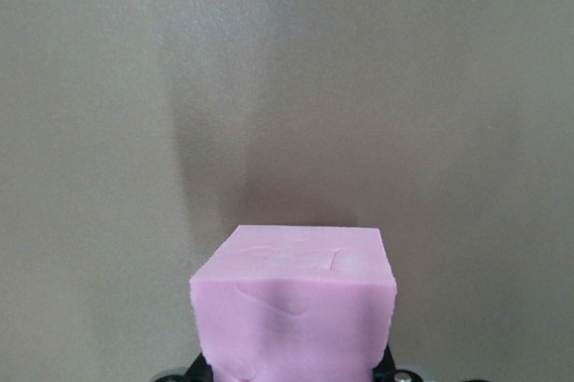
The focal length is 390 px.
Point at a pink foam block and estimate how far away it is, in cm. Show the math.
Position in the image: (293, 300)
Endpoints: (199, 333), (387, 333)
Size in the image = 387 - 199 = 188 px
True size ≈ 5.6 cm
Depth = focal length × true size / size in the image = 390 × 5.6 / 188 = 11.6 cm
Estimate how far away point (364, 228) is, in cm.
15.9
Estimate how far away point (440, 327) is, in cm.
19.0
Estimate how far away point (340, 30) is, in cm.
15.4
